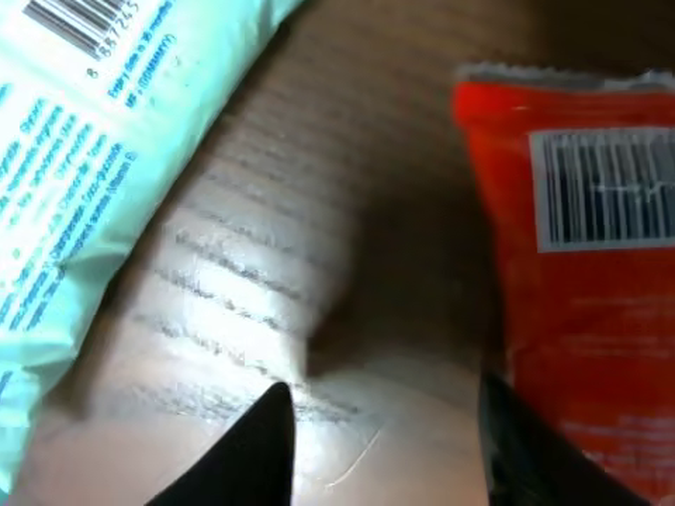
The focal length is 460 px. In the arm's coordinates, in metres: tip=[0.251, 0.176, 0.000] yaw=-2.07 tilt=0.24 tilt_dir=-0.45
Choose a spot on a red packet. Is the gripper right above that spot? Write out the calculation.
Red packet: at (647, 267)
Where the gripper would land: (375, 391)
Gap right in the picture: about 0.042 m
Gap up in the picture: about 0.036 m
Picture right, in the arm's axes = (cos(yaw), sin(yaw)) = (cos(-2.07), sin(-2.07)) = (-0.479, -0.878)
Picture up, in the arm's axes = (-sin(yaw), cos(yaw)) = (0.878, -0.479)
Move = gap right * picture right + gap up * picture up = 0.042 * (-0.479, -0.878) + 0.036 * (0.878, -0.479) = (0.011, -0.054) m
New position = tip + move = (0.251, 0.176) + (0.011, -0.054) = (0.262, 0.122) m
Length of the move = sqrt(0.011^2 + (-0.054)^2) = 0.055 m
Lined up (within 0.02 m)? 0.055 >= 0.02, so no
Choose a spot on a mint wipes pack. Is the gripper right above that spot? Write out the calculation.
Mint wipes pack: at (56, 182)
Where the gripper would land: (375, 391)
Gap right in the picture: about -0.053 m
Gap up in the picture: about 0.049 m
Picture right, in the arm's axes = (cos(yaw), sin(yaw)) = (cos(-2.07), sin(-2.07)) = (-0.479, -0.878)
Picture up, in the arm's axes = (-sin(yaw), cos(yaw)) = (0.878, -0.479)
Move = gap right * picture right + gap up * picture up = -0.053 * (-0.479, -0.878) + 0.049 * (0.878, -0.479) = (0.068, 0.023) m
New position = tip + move = (0.251, 0.176) + (0.068, 0.023) = (0.319, 0.199) m
Length of the move = sqrt(0.068^2 + 0.023^2) = 0.072 m
Lined up (within 0.02 m)? 0.072 >= 0.02, so no
